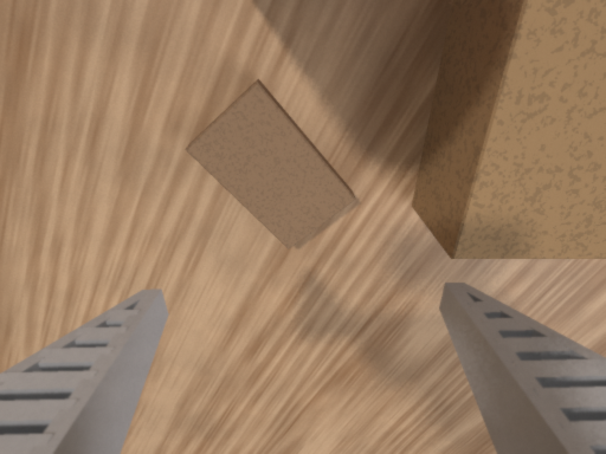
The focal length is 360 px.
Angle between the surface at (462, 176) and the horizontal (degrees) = 90
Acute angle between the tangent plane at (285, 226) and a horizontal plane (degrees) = 0
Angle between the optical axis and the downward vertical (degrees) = 29
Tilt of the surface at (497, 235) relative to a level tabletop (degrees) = 0
